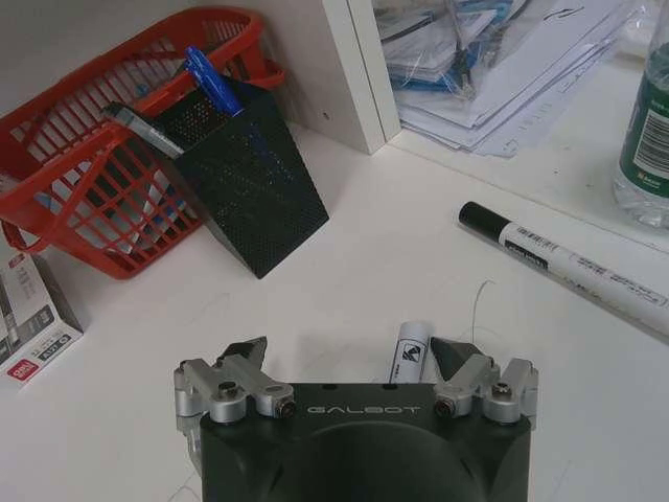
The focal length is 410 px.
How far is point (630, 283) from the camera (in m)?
0.195
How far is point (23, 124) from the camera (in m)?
0.374
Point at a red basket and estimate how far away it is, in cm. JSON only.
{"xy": [95, 157], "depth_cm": 26.2}
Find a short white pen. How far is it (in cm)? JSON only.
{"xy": [410, 355], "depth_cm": 21.3}
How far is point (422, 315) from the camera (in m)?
0.235
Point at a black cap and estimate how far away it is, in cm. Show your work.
Location: (483, 220)
Edge pixels: (461, 209), (501, 231)
Size in the image = sqrt((501 - 461)^2 + (231 - 209)^2) = 46 px
Actual size: about 2.9 cm
Depth = focal length * actual size / size in the image = 410 * 2.9 / 46 = 25.8 cm
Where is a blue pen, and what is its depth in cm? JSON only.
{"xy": [214, 85], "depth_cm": 27.0}
